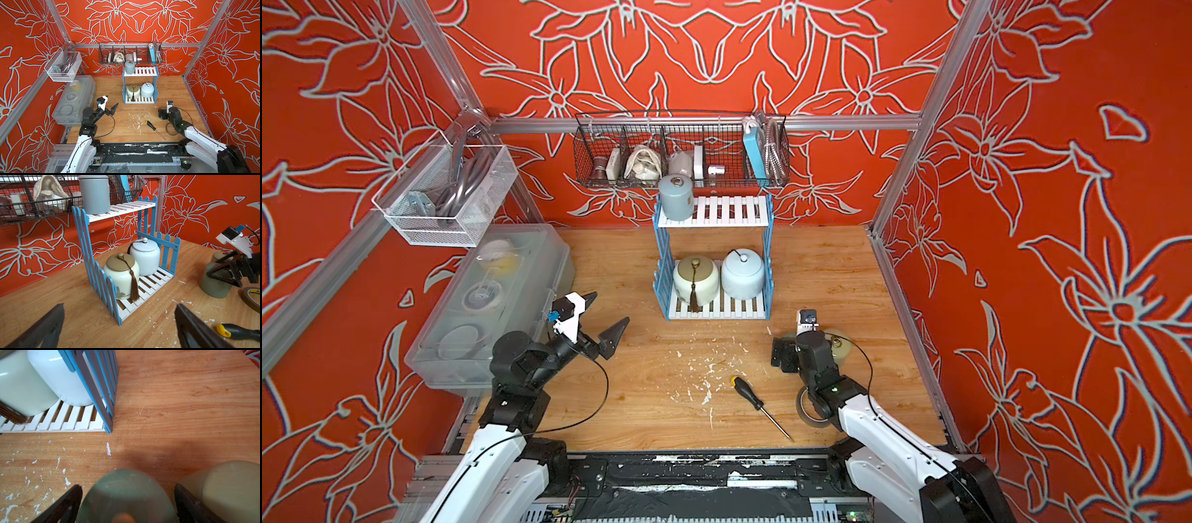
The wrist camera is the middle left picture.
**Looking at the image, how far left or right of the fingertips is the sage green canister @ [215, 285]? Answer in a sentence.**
Centering the tool tip on the sage green canister @ [215, 285] calls for a sideways translation of 32.4 cm right.

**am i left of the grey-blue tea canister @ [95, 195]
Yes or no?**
No.

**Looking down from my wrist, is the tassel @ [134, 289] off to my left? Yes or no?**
No.

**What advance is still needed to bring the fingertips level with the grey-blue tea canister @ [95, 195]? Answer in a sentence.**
The axial distance from the jaws to the grey-blue tea canister @ [95, 195] is 24.1 cm.

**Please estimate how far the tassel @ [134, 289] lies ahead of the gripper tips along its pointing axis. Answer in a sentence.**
In the gripper's forward direction, the gap from the tips to the tassel @ [134, 289] measures 18.8 cm.

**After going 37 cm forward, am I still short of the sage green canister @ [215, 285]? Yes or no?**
No.

